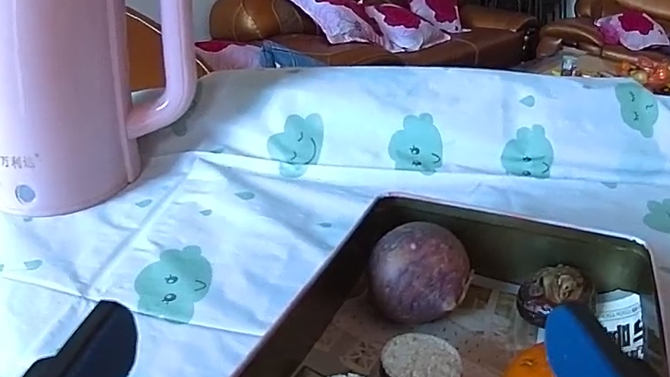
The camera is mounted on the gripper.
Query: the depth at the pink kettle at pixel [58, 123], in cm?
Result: Roughly 31.2cm.
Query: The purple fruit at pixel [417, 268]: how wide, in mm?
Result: Roughly 48mm.
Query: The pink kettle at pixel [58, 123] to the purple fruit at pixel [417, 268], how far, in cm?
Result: Roughly 26.5cm.
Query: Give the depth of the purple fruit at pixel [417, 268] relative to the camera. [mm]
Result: Roughly 215mm.
